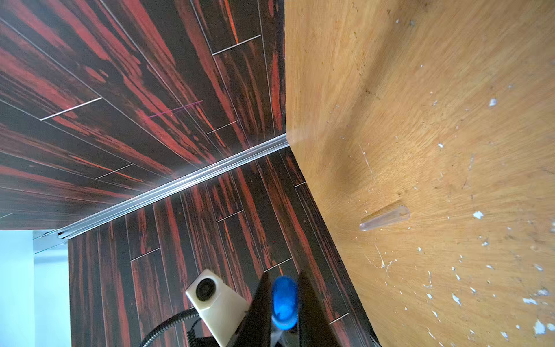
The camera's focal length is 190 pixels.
The held stopper seen at x=283, y=300 sits 8.1 centimetres from the camera.
In the depth comparison of the point at x=326, y=212 and the point at x=221, y=58, the closer one is the point at x=221, y=58.
Comparing the point at x=318, y=160 and the point at x=395, y=197, the smaller distance from the camera belongs to the point at x=395, y=197.
In camera coordinates, the point at x=125, y=74 has a depth of 35.1 centimetres.
The distance between the camera and the point at x=158, y=321 comes out to 67.7 centimetres.
Measured point to point, the point at x=326, y=212 and the held stopper seen at x=283, y=300 are 54.8 centimetres apart.
